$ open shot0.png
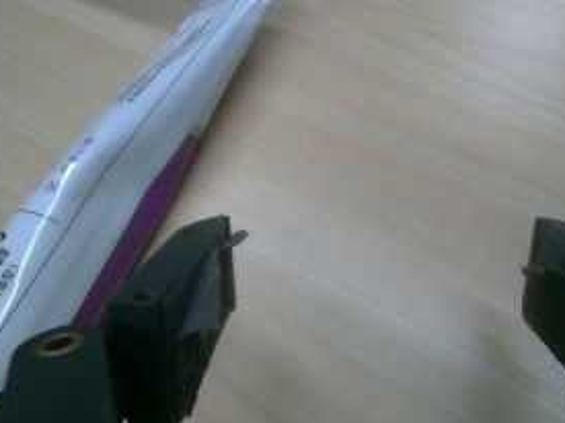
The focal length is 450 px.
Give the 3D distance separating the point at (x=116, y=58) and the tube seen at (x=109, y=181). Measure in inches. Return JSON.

{"result_in": 3.7}

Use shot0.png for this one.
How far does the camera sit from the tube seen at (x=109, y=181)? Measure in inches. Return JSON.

{"result_in": 5.2}

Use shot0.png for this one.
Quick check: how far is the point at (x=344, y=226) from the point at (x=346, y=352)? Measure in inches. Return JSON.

{"result_in": 1.6}

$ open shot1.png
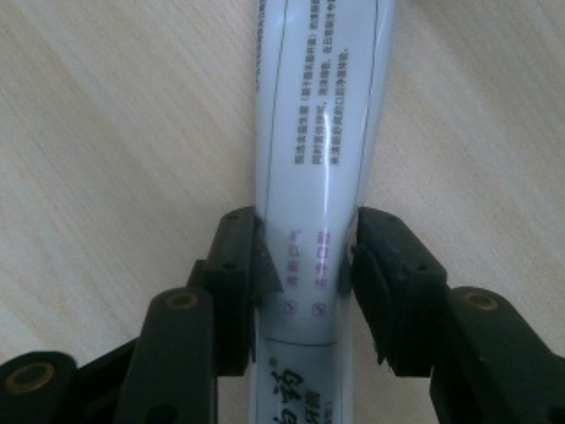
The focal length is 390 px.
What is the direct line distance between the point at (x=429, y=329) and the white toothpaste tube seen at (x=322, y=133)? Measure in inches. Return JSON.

{"result_in": 1.7}

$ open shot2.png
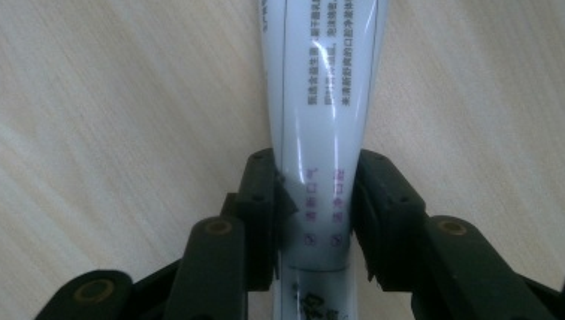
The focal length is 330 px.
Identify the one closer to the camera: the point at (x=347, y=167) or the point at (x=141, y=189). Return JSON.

{"result": "point at (x=347, y=167)"}

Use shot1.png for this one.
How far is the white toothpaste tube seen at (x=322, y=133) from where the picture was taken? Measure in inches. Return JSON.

{"result_in": 3.1}

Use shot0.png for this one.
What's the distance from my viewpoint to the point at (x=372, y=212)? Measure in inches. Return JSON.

{"result_in": 5.6}

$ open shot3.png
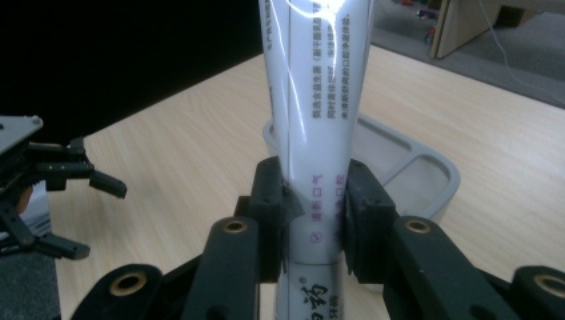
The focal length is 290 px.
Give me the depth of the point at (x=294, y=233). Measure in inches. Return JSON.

{"result_in": 3.3}

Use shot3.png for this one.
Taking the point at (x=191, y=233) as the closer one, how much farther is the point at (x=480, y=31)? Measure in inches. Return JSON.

{"result_in": 55.2}

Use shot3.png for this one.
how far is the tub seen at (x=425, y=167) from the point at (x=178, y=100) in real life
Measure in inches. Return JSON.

{"result_in": 17.6}

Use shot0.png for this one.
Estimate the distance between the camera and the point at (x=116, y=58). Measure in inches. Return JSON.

{"result_in": 8.0}

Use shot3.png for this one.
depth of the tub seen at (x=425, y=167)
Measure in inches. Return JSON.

{"result_in": 8.0}

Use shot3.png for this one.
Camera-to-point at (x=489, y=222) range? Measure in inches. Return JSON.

{"result_in": 11.1}

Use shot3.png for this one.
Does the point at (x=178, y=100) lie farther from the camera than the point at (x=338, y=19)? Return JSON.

{"result": true}

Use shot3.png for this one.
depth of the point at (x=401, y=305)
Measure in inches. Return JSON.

{"result_in": 2.6}

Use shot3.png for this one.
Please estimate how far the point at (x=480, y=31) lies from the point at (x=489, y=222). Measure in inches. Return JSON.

{"result_in": 76.4}

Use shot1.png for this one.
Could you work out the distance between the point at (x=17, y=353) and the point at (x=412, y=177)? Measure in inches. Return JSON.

{"result_in": 5.6}

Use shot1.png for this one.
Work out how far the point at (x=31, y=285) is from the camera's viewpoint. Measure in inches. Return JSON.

{"result_in": 4.8}

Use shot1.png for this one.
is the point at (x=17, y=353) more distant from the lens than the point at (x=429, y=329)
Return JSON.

{"result": true}

